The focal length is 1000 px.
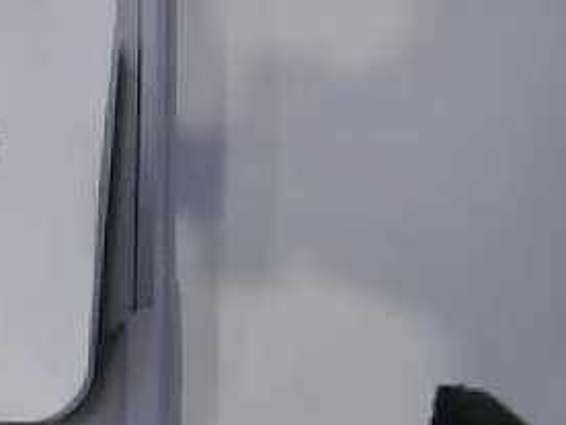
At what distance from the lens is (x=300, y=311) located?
29.3cm

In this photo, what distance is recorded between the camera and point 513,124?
31.5 cm

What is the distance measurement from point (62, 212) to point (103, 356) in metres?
0.040

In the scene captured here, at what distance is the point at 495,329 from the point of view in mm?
291

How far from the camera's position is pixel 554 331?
290 millimetres

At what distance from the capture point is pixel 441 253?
29.9cm

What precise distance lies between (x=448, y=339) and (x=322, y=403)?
40 mm

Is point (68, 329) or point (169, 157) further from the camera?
point (169, 157)

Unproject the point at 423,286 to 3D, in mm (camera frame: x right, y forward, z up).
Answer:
(40, 295, -21)

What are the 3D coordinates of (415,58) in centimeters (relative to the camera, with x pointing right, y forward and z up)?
(4.1, 32.4, 4.8)

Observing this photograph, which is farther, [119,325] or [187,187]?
[187,187]

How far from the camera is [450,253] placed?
0.299 metres

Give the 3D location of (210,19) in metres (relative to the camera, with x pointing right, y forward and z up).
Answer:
(-0.024, 0.330, 0.063)

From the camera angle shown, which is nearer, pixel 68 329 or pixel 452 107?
pixel 68 329

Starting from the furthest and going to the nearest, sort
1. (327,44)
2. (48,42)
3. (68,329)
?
(327,44)
(48,42)
(68,329)

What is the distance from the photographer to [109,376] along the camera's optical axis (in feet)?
0.867

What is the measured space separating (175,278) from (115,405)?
4.9cm

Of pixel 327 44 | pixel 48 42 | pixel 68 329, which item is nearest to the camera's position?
pixel 68 329

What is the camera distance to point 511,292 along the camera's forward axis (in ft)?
0.967

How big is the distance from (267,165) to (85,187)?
6.7cm

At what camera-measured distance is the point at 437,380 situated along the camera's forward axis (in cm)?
28.5

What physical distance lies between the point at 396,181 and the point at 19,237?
11.5 centimetres

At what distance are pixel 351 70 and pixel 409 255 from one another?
6.4 cm
